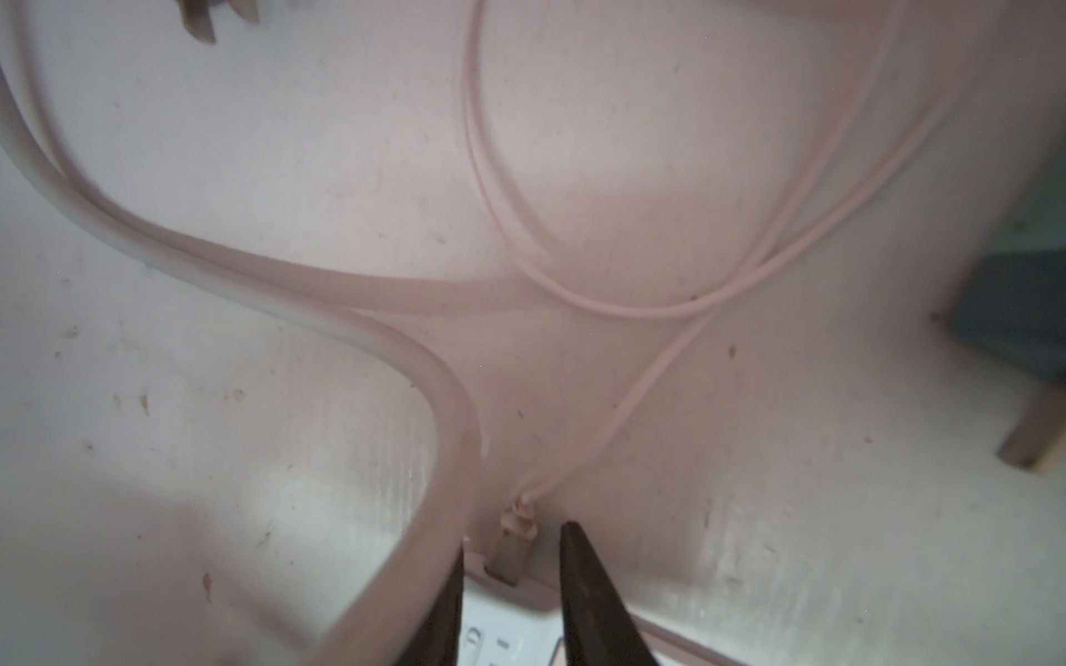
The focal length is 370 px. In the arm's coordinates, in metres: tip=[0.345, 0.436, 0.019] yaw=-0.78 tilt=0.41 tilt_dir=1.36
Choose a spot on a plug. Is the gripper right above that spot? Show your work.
Plug: pixel (512, 548)
Where the gripper would land: (519, 541)
Error right in the image ~ -0.002 m
Error up in the image ~ -0.002 m
Image right, in the arm's axes = (cos(yaw), sin(yaw)) = (cos(-0.78), sin(-0.78)) = (0.711, -0.703)
Image up, in the arm's axes = (-sin(yaw), cos(yaw)) = (0.703, 0.711)
Move = error right * image right + error up * image up = -0.002 * (0.711, -0.703) + (-0.002) * (0.703, 0.711) = (-0.003, 0.000) m
Target = tip + move = (0.345, 0.436) + (-0.003, 0.000) = (0.342, 0.436) m
Distance to move = sqrt((-0.003)**2 + 0.000**2) = 0.003 m
Lined up (within 0.02 m)? 0.003 < 0.02, so yes
